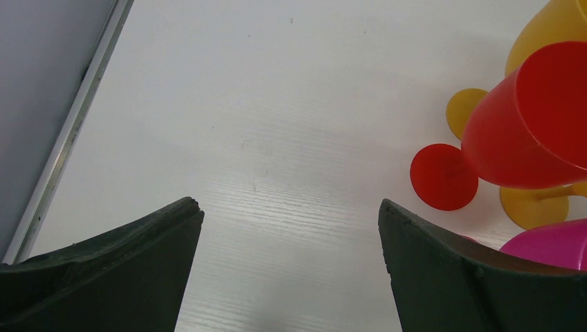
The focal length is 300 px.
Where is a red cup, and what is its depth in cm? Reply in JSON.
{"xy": [525, 138], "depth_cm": 16.4}
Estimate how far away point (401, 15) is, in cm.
37.7
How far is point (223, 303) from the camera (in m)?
0.283
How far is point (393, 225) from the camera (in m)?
0.123
